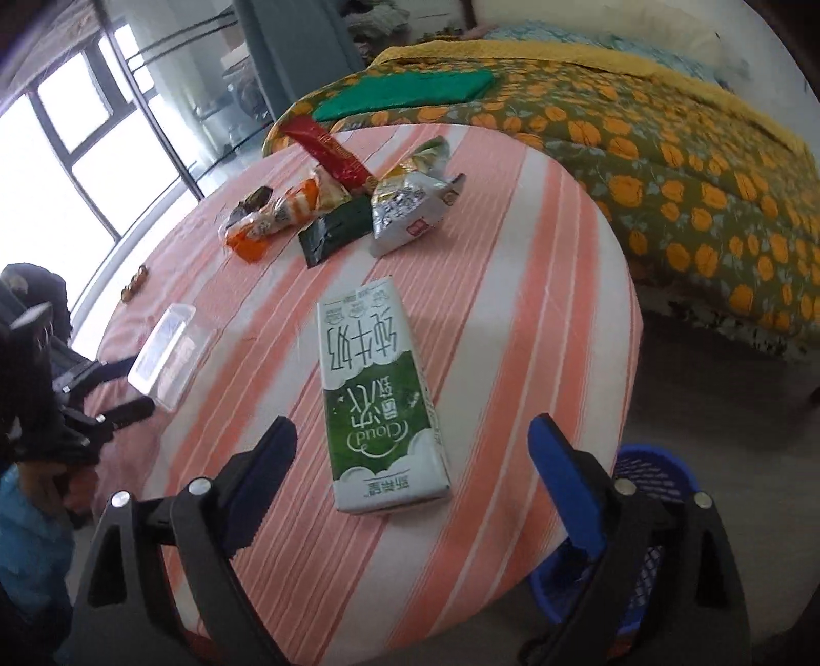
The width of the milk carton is 4.7 centimetres.
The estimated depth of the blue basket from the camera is 30.7 centimetres.
